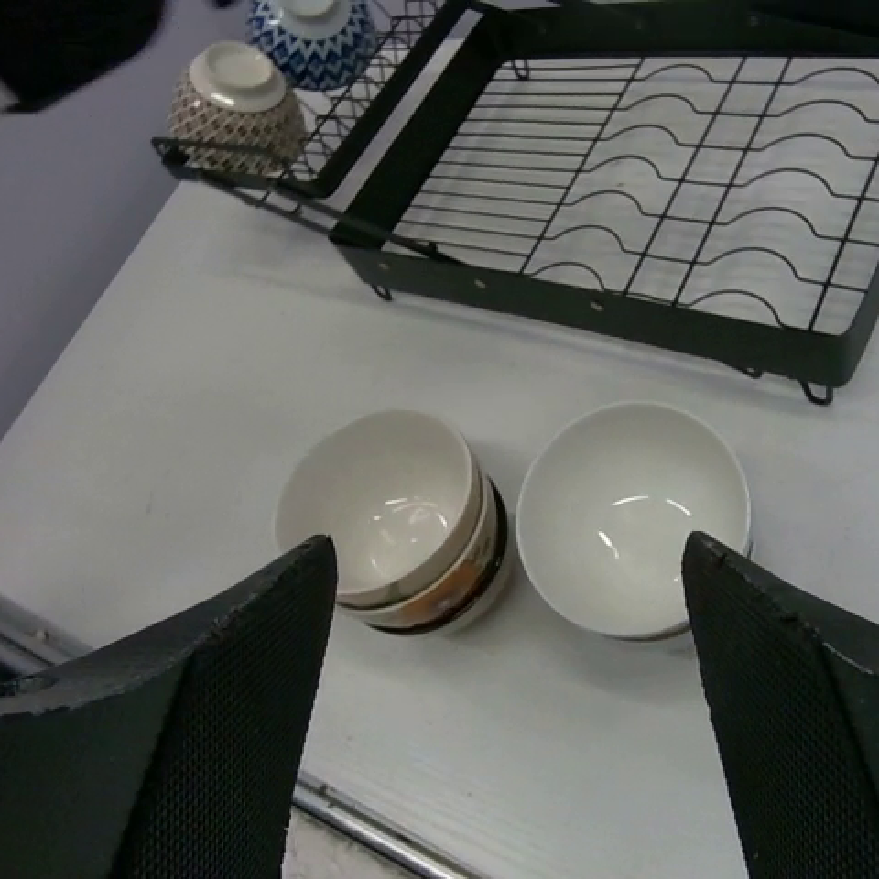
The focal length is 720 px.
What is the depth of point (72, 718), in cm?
6.1
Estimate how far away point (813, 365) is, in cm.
41.0
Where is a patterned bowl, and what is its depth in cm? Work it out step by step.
Location: (231, 101)
Endpoints: (191, 64), (281, 169)
Apparent span = √((281 − 191)² + (169 − 64)²) = 138 px
True span ≈ 10.6 cm
Distance from the camera = focal length × true span / apparent span = 720 × 10.6 / 138 = 55.3 cm
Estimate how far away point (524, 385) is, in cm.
52.2
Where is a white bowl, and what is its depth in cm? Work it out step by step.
Location: (634, 477)
Endpoints: (558, 610), (702, 423)
Apparent span = √((702 − 558)² + (610 − 423)²) = 236 px
True span ≈ 11.5 cm
Distance from the camera = focal length × true span / apparent span = 720 × 11.5 / 236 = 35.1 cm
